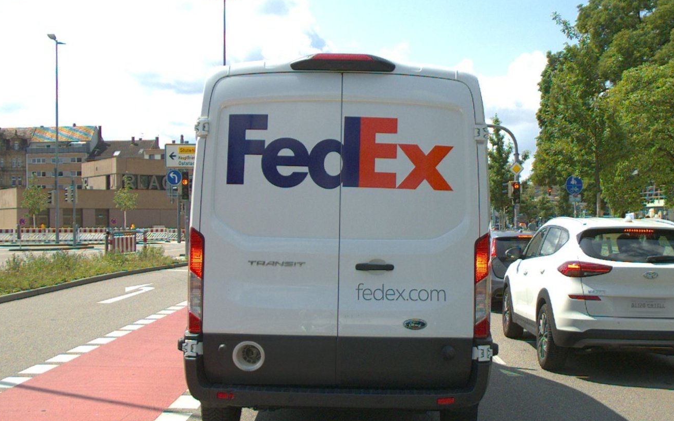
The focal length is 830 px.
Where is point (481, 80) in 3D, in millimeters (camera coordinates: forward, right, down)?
(5270, 917, -786)

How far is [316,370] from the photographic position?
5.05 metres

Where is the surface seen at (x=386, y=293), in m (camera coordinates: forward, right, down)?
(5.10, 0.30, 0.49)

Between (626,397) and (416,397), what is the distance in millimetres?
3369

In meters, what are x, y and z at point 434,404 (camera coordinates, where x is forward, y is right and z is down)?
(4.99, 0.59, 1.11)

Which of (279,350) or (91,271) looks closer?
(279,350)

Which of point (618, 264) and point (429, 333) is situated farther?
point (618, 264)

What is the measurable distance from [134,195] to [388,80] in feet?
230

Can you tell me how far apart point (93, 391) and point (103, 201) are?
74.4 m

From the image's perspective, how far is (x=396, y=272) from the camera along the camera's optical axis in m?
5.15

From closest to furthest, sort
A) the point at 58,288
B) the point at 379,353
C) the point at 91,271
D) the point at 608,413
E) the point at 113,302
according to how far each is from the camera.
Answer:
1. the point at 379,353
2. the point at 608,413
3. the point at 113,302
4. the point at 58,288
5. the point at 91,271

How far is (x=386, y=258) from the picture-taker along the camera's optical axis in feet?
16.8

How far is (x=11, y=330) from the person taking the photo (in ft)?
38.4

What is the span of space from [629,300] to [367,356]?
4.38 metres

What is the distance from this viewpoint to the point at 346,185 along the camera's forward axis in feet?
17.1

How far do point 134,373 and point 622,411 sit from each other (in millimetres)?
4804

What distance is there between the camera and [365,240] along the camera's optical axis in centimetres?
517

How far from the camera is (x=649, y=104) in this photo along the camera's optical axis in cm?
3315

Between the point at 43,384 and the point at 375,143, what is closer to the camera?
the point at 375,143

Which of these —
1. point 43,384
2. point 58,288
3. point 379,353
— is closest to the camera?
point 379,353

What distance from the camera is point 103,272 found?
72.7 feet

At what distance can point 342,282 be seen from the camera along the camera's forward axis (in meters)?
5.04

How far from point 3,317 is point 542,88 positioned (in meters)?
63.0
